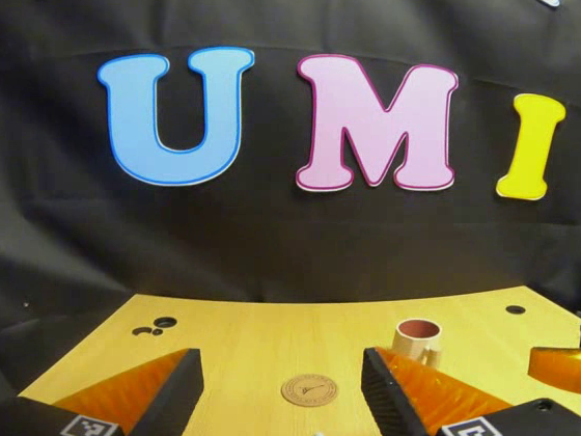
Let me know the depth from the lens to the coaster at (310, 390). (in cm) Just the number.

44

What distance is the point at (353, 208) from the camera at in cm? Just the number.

68

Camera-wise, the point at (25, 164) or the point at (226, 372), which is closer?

point at (226, 372)

